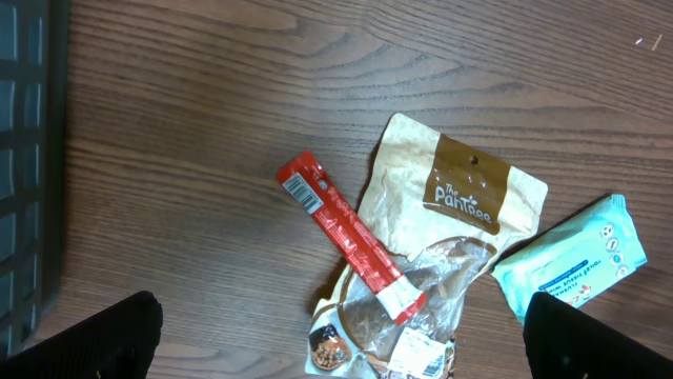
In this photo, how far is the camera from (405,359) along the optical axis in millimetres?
284

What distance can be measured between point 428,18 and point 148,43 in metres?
0.202

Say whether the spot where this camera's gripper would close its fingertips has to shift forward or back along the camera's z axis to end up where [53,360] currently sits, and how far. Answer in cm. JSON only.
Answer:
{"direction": "back", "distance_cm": 3.8}

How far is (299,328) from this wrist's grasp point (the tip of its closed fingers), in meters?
0.228

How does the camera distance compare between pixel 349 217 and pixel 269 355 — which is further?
pixel 269 355

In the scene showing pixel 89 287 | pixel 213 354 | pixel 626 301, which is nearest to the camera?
pixel 89 287

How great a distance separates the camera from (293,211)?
10.85 inches

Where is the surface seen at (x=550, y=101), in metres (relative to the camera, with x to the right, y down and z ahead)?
(0.175, -0.073, 0.280)

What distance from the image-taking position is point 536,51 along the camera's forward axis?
269 millimetres

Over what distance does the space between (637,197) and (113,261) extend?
0.460m

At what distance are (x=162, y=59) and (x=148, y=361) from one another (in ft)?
0.728

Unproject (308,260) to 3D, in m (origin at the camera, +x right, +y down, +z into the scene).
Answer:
(-0.025, 0.059, 0.287)

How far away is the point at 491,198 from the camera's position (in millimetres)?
273

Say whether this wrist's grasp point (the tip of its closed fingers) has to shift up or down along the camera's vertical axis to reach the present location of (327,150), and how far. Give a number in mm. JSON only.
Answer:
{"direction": "up", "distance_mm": 65}

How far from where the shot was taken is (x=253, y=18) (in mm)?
240

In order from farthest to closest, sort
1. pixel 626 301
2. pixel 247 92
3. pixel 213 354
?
1. pixel 626 301
2. pixel 213 354
3. pixel 247 92

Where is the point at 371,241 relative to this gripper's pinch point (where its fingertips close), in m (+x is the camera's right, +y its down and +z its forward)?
(0.027, 0.006, 0.173)

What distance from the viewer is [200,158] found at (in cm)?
25.8

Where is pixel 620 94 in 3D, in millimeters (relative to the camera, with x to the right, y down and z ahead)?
(239, -81, 286)

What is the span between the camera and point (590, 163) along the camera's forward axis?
0.298 m

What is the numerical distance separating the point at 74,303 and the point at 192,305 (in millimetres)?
92

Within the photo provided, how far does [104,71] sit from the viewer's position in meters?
0.237

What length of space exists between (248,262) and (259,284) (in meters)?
0.022

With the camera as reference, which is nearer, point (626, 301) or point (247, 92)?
point (247, 92)

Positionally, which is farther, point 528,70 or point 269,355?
point 269,355

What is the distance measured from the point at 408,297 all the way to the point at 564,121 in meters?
0.197

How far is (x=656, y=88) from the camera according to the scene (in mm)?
289
